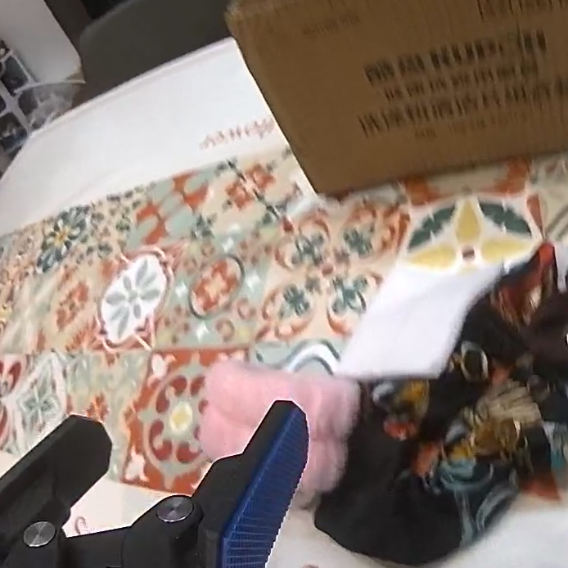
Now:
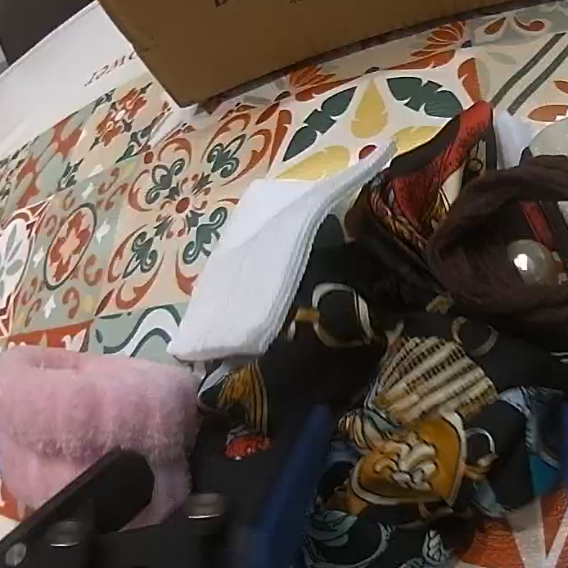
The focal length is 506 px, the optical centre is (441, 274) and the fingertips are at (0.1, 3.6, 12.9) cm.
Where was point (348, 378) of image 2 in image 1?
[472, 394]
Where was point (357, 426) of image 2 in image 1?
[471, 417]
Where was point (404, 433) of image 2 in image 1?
[496, 421]
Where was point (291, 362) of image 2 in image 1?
[447, 383]
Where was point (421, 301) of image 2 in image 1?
[513, 356]
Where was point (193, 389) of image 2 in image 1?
[367, 392]
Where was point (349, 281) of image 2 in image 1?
[476, 335]
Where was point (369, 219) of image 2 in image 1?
[488, 309]
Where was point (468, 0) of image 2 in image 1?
[536, 147]
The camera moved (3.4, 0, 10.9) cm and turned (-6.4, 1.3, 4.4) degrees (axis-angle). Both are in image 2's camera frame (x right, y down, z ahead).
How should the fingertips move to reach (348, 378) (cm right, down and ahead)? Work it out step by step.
Match in image 1: (472, 394)
Lens distortion: small
Without the rotation = (472, 394) rotated by (6.4, -1.3, -4.4) degrees = (467, 333)
Parallax in x = 467 − 348 = 119 px
Pixels from centre = 467 − 441 = 26 px
Depth = (focal length × move right − pixels from centre × move ahead) ÷ parallax = (506 × 3.4 − 26 × 10.9) ÷ 119 = (1720.4 − 283.4) ÷ 119 = 1437 ÷ 119 = 12.1 cm
Right of the camera = (x − centre x) × depth ÷ focal length = (348 − 441) × 12.1 ÷ 506 = -2.2 cm
Down from the camera = (y − centre y) × depth ÷ focal length = (378 − 274) × 12.1 ÷ 506 = 2.5 cm
From the fingertips = (right, down, depth) − fingertips = (-2.2, 2.5, 12.1) − (0.1, 3.6, 12.9) = (-2.3, -1.1, -0.8) cm
Would closing now pinch that exact spot? maybe
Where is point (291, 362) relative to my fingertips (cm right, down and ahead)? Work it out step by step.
Match in image 1: (447, 383)
Lens distortion: small
Without the rotation = (447, 383) rotated by (6.4, -1.3, -4.4) degrees = (442, 325)
Parallax in x = 442 − 291 = 151 px
Pixels from centre = 442 − 441 = 1 px
Depth = (focal length × move right − pixels from centre × move ahead) ÷ parallax = (506 × 3.4 − 1 × 10.9) ÷ 151 = (1720.4 − 10.9) ÷ 151 = 1709.5 ÷ 151 = 11.3 cm
Right of the camera ≈ -3.5 cm
Down from the camera ≈ 2.1 cm
From the fingertips = (right, down, depth) − fingertips = (-3.5, 2.1, 11.3) − (0.1, 3.6, 12.9) = (-3.6, -1.5, -1.6) cm
Would closing now pinch that exact spot? no
